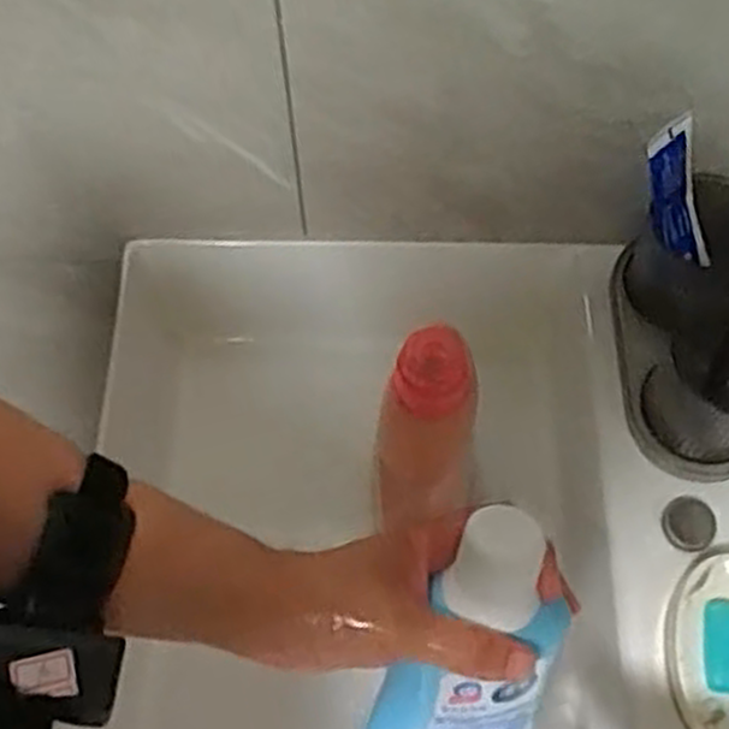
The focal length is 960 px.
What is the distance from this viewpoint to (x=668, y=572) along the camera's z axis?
0.63 m

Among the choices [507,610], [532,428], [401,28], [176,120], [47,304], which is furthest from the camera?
[47,304]

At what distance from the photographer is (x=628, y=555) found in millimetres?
650

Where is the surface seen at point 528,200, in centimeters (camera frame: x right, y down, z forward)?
(11.9, -11.9, 68.4)

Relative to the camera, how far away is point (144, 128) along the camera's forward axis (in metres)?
0.63

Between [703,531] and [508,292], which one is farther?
[508,292]

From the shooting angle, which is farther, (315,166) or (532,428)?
(532,428)

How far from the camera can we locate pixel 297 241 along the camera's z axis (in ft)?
2.47

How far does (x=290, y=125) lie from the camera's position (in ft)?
2.06

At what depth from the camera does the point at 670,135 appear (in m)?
0.61

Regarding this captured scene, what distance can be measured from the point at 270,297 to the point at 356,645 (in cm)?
39.7

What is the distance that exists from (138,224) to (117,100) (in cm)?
14.3

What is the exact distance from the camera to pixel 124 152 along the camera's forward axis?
2.150ft

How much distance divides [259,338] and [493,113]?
30.0cm

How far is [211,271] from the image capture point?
777 millimetres

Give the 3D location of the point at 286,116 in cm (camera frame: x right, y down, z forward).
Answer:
(-5.1, -16.2, 61.8)

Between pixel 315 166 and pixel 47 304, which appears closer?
pixel 315 166

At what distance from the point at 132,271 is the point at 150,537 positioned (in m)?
0.39

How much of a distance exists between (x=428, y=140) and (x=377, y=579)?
0.31 metres

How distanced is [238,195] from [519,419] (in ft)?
0.90

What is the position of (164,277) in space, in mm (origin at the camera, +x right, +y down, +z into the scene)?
(-162, -71, 776)

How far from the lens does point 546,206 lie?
691 millimetres

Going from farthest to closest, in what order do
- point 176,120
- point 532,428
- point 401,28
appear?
point 532,428, point 176,120, point 401,28
